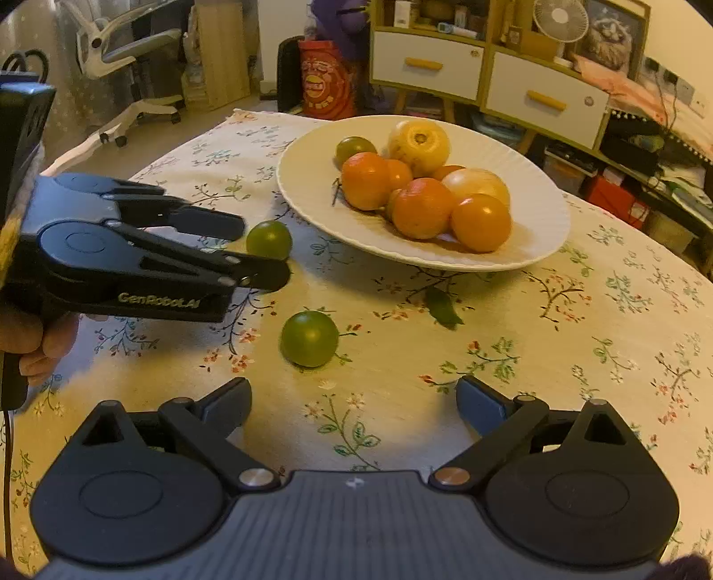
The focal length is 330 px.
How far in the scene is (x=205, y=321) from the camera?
12.9 cm

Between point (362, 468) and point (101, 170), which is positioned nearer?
point (362, 468)

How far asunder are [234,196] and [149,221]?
0.326 ft

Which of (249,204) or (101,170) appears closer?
(249,204)

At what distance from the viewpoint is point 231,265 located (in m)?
0.143

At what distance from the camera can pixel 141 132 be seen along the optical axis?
131.3cm

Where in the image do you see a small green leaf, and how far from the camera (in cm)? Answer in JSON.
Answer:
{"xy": [440, 307], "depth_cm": 18.8}

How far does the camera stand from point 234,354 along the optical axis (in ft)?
0.544

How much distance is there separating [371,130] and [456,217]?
0.498 ft

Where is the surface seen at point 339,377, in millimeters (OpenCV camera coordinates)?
(-7, 36, 160)

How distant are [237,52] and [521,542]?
1.947 meters

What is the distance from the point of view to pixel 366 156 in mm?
197

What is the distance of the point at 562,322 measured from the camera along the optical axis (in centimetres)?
17.5

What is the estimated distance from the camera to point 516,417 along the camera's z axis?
7.7 centimetres

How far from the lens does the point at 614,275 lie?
203 millimetres

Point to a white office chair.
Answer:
(111, 67)

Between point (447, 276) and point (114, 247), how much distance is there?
0.596ft

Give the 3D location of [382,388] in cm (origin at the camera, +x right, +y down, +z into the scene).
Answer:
(1.4, 4.1, 15.6)

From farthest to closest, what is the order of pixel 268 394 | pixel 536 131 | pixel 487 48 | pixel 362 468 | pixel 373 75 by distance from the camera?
pixel 373 75 > pixel 536 131 > pixel 487 48 > pixel 268 394 > pixel 362 468
